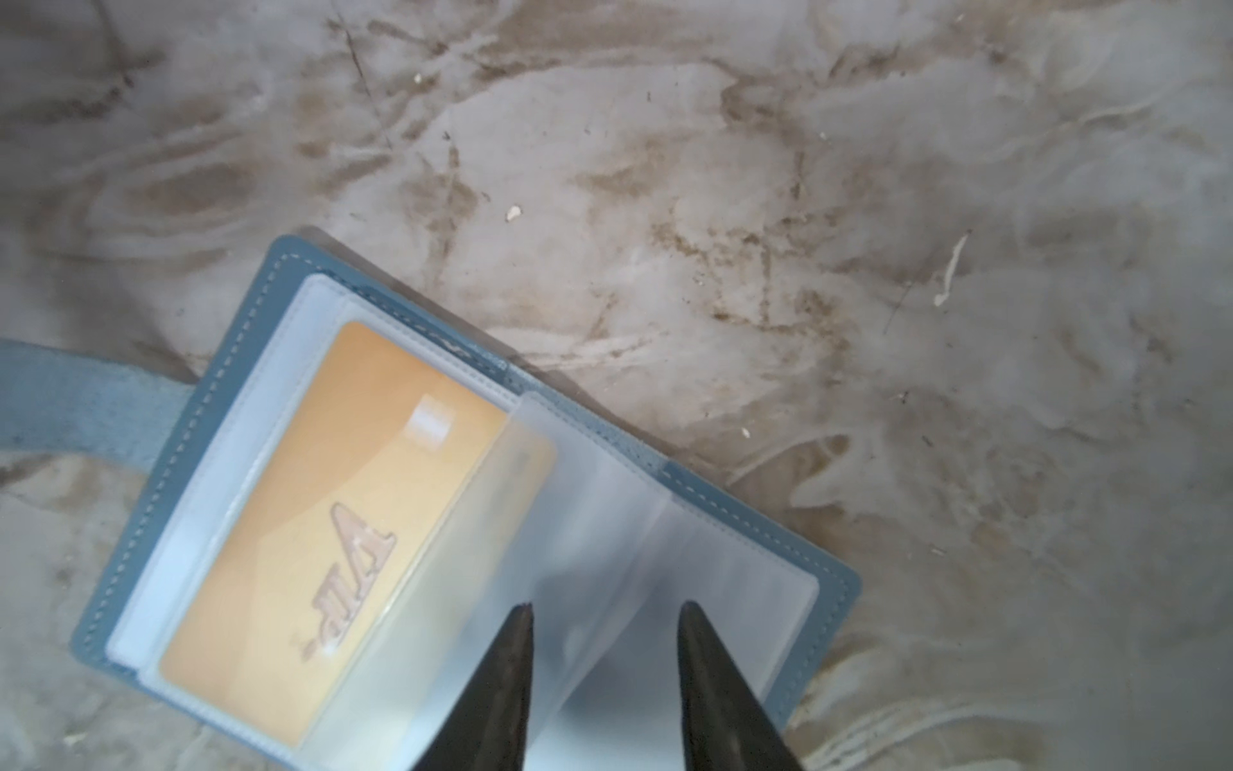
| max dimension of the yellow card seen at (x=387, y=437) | 3 in |
